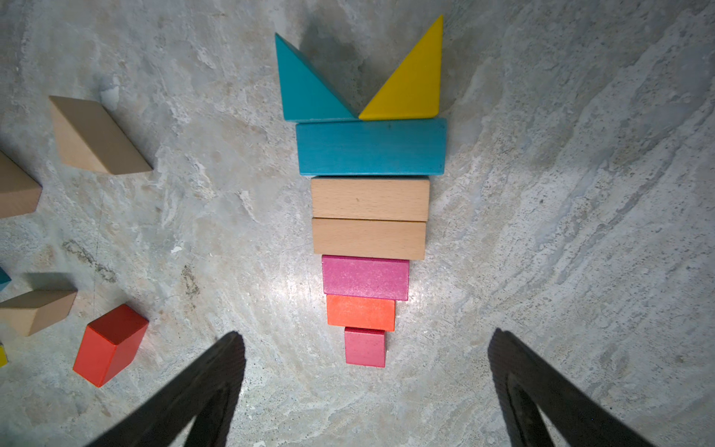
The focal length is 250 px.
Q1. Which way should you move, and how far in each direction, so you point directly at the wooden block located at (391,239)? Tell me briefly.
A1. Roughly 1.7 centimeters to the right and 0.5 centimeters up.

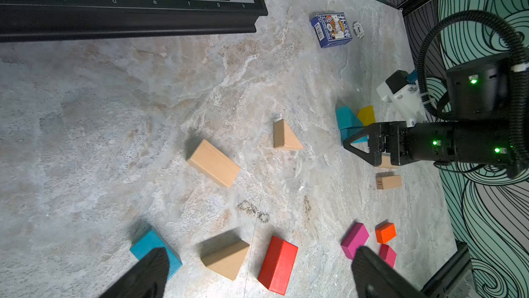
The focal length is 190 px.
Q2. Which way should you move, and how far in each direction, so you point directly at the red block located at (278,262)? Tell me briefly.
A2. Roughly 2.7 centimeters to the right and 15.9 centimeters down.

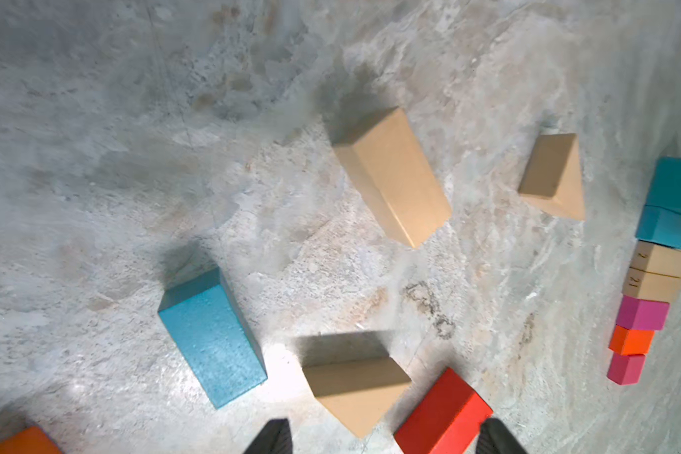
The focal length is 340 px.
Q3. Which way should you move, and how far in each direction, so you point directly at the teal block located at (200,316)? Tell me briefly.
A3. Roughly 7.4 centimeters to the left and 0.2 centimeters up.

